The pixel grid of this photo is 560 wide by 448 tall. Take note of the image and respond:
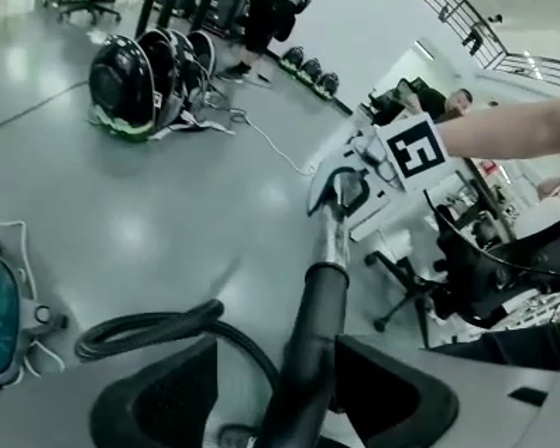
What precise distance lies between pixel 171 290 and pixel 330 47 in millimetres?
4120

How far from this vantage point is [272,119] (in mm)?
1711

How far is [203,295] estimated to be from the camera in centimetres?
65.2

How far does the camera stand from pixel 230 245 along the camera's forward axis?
0.814m

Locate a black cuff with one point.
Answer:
(299,399)

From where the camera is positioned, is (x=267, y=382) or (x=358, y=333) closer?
(x=267, y=382)

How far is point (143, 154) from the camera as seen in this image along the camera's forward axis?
32.40 inches

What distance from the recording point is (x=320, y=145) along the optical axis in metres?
1.926

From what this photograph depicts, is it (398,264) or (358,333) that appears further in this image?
(398,264)

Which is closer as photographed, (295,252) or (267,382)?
(267,382)

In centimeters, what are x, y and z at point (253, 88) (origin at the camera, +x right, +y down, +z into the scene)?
(-26.4, -136.7, 193.9)

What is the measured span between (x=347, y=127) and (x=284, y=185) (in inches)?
91.36

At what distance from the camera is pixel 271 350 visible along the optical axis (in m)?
0.659

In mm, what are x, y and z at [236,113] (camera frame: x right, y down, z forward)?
(-313, -805, 1441)

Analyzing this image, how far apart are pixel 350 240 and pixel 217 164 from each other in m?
0.885

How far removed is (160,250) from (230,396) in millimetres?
514

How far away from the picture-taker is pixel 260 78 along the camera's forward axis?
2.260 m

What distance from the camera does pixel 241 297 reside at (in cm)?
71.7
